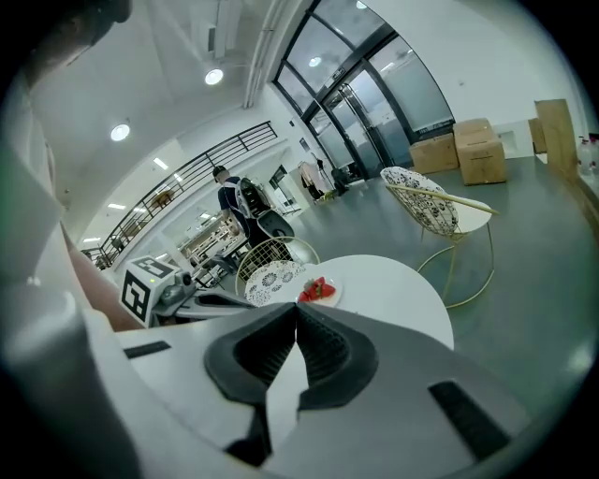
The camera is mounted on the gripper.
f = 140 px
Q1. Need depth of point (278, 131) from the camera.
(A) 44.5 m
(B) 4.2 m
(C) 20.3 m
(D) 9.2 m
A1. B

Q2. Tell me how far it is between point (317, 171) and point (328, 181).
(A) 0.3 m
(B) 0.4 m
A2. B

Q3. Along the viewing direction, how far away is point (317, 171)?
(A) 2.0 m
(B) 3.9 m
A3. B

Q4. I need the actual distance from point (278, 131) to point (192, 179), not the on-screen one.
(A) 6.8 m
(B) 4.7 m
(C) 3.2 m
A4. C

